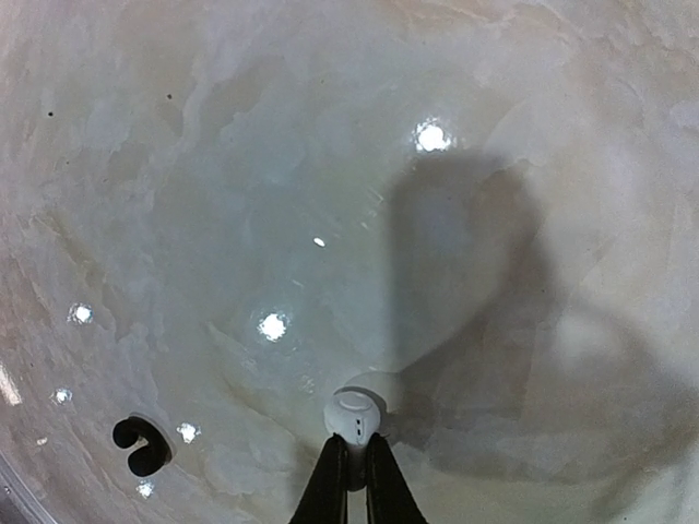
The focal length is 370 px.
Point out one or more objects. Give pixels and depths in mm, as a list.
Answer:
- pinched white earbud (353, 415): 94 mm

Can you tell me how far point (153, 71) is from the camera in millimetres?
103

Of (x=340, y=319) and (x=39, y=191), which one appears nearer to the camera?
(x=340, y=319)

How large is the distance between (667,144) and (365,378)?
10.9 centimetres

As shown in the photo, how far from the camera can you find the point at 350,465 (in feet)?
0.281

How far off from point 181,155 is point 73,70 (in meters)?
0.079

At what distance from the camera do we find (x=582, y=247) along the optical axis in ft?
0.273

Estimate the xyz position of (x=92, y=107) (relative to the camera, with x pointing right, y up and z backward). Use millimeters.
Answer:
(-100, 59, -112)

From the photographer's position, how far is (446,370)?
9.8 centimetres

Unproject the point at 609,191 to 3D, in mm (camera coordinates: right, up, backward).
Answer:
(67, 18, -79)

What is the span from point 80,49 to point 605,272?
0.204 m

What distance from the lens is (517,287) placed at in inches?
3.52

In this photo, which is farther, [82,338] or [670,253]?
[82,338]

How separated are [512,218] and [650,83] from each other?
5.7cm

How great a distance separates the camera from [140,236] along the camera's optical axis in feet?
0.377

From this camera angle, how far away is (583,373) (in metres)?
0.089

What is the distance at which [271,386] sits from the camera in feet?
0.370
